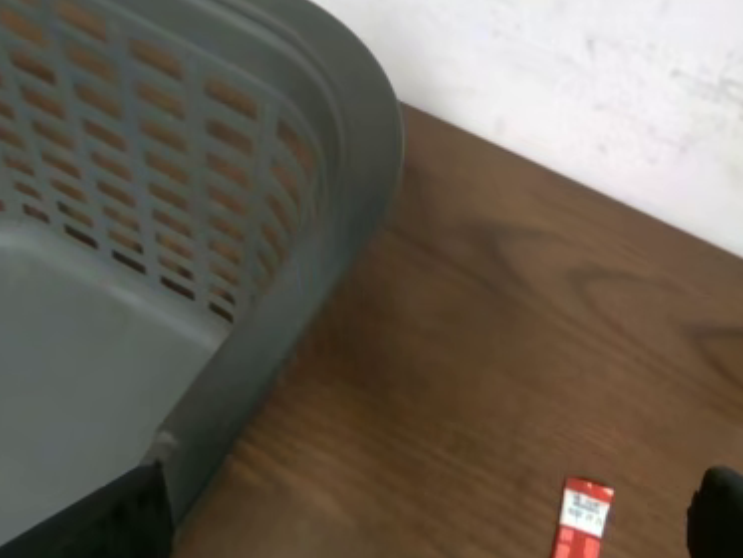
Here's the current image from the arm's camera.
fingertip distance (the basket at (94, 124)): 30 centimetres
